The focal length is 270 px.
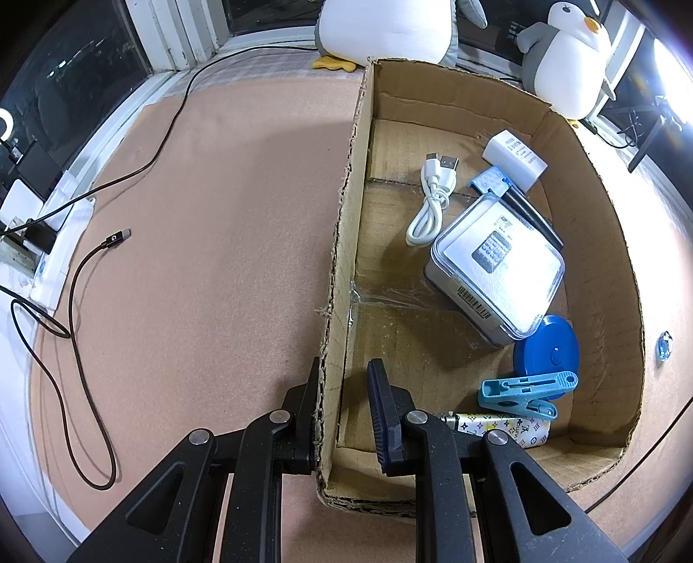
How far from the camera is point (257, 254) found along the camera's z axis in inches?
6.22

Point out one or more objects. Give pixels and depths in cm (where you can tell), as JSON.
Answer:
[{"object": "light-blue clothes peg", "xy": [526, 389], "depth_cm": 10.4}, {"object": "small blue glassy bead", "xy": [663, 344]}, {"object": "razor", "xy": [490, 182], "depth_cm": 15.4}, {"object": "pinkish tabletop", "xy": [216, 217], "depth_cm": 16.8}, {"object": "patterned lighter", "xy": [532, 431], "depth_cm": 10.7}, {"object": "dark cable", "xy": [116, 239]}]

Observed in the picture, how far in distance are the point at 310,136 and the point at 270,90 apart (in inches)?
4.57

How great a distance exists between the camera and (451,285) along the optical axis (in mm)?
126

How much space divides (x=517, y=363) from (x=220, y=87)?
1.360 feet

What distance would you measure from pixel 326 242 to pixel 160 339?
4.97 inches

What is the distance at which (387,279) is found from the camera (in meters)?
0.15

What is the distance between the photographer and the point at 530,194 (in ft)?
0.55

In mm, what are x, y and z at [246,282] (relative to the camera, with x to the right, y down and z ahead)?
(-59, -8, 152)

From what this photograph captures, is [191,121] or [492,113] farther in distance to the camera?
[191,121]

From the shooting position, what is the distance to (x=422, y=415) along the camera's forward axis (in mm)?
78

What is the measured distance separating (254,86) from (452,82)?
0.738ft

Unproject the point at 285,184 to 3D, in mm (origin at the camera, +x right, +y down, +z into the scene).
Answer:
(-42, -79, 175)

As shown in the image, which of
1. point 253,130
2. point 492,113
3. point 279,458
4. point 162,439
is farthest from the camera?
point 253,130

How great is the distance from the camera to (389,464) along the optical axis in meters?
0.07

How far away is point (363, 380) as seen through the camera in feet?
0.43

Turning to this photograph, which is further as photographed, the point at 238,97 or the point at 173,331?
the point at 238,97

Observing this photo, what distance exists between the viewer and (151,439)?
0.12 meters
